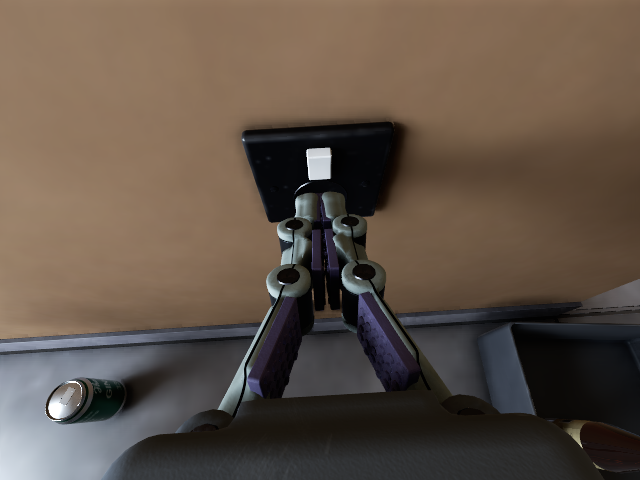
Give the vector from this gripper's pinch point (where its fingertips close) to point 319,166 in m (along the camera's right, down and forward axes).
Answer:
(-0.001, -0.037, 0.028)

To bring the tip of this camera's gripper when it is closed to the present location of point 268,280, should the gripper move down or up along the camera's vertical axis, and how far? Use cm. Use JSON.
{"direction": "down", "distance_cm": 1.9}

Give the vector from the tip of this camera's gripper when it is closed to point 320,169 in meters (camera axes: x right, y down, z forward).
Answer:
(-0.001, -0.036, 0.030)

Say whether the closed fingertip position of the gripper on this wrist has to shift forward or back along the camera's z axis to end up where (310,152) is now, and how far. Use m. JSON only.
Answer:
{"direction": "forward", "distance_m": 0.019}

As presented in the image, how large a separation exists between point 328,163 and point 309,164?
11mm

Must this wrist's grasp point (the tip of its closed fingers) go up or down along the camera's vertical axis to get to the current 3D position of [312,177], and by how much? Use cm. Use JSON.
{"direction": "up", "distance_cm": 3.3}

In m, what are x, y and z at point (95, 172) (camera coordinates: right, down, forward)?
(-0.144, -0.043, 0.181)

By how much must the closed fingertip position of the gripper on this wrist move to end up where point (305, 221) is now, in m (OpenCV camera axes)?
(-0.007, -0.002, -0.017)

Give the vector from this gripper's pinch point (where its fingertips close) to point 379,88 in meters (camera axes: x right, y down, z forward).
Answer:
(0.029, -0.070, 0.003)

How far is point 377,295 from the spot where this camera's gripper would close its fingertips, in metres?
0.060

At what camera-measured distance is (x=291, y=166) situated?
0.572ft

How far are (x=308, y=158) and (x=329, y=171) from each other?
19mm

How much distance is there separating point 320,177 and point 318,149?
0.020 m

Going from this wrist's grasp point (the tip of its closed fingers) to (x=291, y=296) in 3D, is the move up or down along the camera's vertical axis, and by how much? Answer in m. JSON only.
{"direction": "down", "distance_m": 0.024}

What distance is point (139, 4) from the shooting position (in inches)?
4.25

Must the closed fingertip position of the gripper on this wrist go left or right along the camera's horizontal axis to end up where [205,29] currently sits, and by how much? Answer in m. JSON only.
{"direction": "left", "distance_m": 0.048}

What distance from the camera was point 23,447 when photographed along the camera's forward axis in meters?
0.509

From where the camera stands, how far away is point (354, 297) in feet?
0.304

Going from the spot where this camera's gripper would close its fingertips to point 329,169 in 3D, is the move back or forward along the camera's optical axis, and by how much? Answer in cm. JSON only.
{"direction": "forward", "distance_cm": 3.1}

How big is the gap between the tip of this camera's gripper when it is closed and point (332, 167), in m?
0.055
